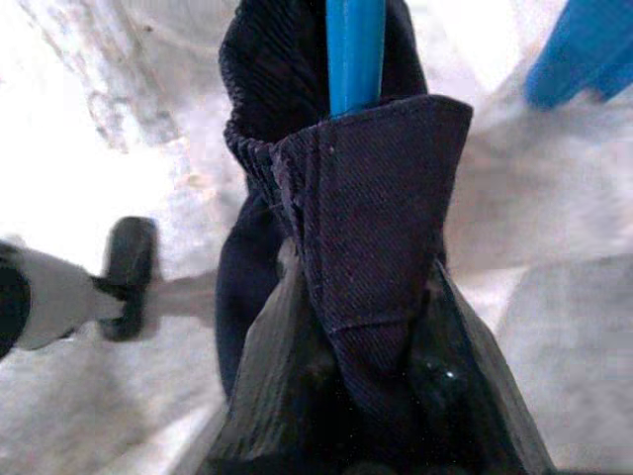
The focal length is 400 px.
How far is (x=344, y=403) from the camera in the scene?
0.197 ft

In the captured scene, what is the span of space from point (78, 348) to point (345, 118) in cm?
73.6

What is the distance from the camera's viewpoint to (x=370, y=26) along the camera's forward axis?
0.07 meters

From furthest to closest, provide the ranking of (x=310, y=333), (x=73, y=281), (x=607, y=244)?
(x=607, y=244)
(x=73, y=281)
(x=310, y=333)

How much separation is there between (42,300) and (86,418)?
396 millimetres

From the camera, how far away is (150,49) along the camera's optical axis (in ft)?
2.13

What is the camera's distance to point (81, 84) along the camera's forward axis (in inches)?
25.88

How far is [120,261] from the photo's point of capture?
59.6 centimetres

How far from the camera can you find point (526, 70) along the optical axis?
2.084ft

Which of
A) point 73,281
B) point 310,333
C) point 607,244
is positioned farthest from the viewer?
point 607,244

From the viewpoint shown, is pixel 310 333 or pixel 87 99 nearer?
pixel 310 333

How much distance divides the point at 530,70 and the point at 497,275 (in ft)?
1.05

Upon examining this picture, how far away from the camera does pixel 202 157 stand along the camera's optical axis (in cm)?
64.1

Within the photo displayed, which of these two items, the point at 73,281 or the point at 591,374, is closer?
the point at 73,281

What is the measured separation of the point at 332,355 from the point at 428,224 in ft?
0.08

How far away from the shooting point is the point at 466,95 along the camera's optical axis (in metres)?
0.64

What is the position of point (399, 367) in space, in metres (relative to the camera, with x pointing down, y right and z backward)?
(0.020, 0.012, -0.061)

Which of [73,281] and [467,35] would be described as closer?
[73,281]

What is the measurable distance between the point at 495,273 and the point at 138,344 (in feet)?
1.89

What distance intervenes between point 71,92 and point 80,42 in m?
0.08

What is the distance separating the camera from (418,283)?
6.1cm

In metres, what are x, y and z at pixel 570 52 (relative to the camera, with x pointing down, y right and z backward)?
(-0.232, 0.328, -0.518)

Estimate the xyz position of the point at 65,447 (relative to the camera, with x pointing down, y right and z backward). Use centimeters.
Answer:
(34.8, -40.6, -65.0)
